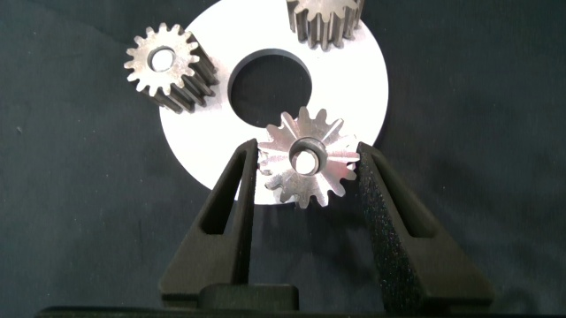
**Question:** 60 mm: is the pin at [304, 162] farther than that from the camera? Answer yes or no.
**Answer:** yes

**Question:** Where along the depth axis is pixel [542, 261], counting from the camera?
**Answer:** 153 mm

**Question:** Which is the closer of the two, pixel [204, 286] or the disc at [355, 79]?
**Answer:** pixel [204, 286]

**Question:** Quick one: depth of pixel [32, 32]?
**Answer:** 200 mm

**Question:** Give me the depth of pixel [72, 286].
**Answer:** 169 mm

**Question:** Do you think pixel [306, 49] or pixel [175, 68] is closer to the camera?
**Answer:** pixel [175, 68]

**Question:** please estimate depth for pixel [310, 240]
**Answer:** 163 mm

